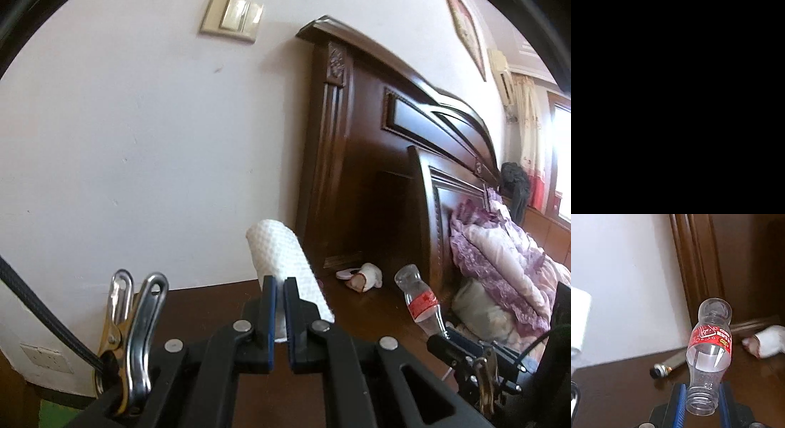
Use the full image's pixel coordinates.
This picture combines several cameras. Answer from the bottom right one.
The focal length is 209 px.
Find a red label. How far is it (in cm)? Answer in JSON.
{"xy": [709, 344], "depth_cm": 13.6}
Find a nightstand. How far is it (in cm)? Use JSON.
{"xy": [771, 395], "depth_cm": 24.4}
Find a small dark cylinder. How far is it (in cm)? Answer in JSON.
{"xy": [666, 370], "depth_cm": 32.6}
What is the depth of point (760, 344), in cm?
31.1
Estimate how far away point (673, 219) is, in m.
0.296
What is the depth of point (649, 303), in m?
0.386
